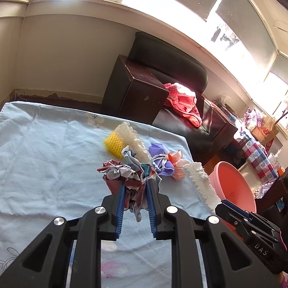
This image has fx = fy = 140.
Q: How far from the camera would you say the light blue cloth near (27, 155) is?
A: Its depth is about 17.4 centimeters.
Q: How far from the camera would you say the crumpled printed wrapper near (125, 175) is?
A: Its depth is about 11.0 centimeters.
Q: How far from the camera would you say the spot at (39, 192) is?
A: Its depth is about 14.9 centimeters.
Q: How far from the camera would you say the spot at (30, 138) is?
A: Its depth is about 19.9 centimeters.
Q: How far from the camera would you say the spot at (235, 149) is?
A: Its depth is about 183.9 centimeters.
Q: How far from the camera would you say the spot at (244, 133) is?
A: Its depth is about 127.5 centimeters.
